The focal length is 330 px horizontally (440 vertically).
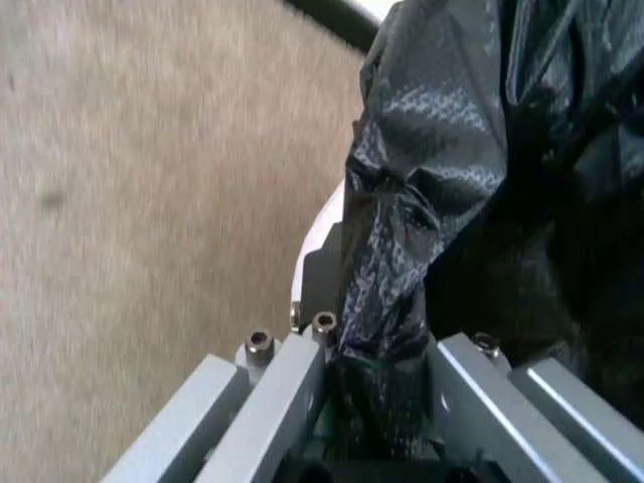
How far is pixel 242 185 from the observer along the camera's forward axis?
0.412 metres

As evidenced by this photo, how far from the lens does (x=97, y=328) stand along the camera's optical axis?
0.323 metres

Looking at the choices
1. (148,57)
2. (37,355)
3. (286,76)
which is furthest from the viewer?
(286,76)

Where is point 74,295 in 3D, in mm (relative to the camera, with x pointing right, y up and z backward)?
(-245, -37, -320)

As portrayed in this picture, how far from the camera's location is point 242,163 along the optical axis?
41.7 centimetres

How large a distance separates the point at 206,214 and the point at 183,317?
0.093 m

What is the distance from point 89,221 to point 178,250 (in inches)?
3.53

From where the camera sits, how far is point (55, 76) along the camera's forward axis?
346 mm

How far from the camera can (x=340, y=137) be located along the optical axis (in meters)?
0.488

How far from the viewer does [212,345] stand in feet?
1.198

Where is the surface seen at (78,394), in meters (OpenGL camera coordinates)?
(-0.232, -0.107, -0.308)

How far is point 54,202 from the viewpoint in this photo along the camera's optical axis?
32.6 cm

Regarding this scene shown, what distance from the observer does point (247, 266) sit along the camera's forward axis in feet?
1.305

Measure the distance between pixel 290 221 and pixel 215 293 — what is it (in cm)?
11.8

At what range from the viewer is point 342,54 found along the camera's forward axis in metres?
0.512

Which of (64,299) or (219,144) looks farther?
(219,144)

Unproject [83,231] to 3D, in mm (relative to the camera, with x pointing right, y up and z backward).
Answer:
(-246, 10, -332)

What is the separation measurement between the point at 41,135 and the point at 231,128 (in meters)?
0.197

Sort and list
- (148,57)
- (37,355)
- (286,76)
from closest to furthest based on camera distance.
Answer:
(37,355) → (148,57) → (286,76)

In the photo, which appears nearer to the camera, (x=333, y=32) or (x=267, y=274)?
(x=267, y=274)

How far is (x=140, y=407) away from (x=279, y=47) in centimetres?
38.5

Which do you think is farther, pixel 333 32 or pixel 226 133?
pixel 333 32

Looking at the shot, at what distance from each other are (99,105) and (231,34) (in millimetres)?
180
